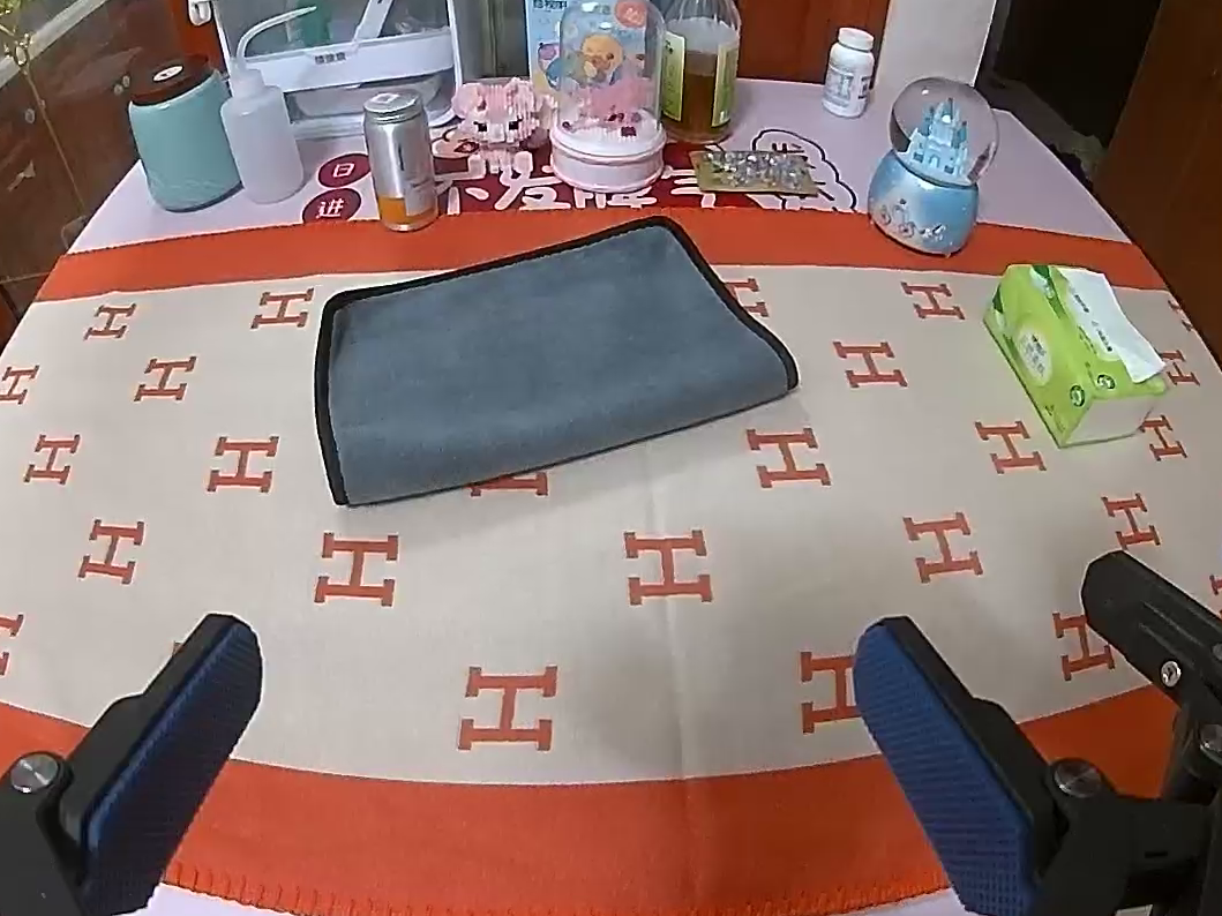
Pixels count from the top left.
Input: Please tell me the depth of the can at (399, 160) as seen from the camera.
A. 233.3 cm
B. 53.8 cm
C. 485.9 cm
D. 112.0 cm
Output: B
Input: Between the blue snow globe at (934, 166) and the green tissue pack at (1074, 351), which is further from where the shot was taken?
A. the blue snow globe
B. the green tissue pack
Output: A
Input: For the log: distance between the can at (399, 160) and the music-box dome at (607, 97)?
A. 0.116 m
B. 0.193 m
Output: B
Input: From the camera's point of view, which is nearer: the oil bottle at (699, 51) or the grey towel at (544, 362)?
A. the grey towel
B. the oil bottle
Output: A
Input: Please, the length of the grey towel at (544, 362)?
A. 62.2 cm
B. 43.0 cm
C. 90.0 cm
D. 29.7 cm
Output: D
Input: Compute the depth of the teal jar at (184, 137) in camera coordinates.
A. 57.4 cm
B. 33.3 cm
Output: A
